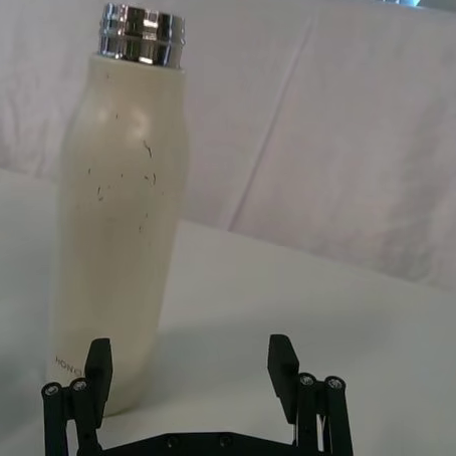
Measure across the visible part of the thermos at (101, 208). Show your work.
True span ≈ 6.2 cm
Opposite edges: (57, 203), (179, 217)
Apparent span = √((179 − 57)² + (217 − 203)²) = 123 px
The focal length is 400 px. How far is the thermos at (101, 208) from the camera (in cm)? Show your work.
Depth = focal length × true span / apparent span = 400 × 6.2 / 123 = 20.2 cm
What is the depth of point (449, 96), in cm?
47.0
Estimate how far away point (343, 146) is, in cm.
51.4
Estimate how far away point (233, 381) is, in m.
0.288
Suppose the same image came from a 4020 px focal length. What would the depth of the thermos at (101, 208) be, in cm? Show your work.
Depth = focal length × true span / apparent span = 4020 × 6.2 / 123 = 202.6 cm
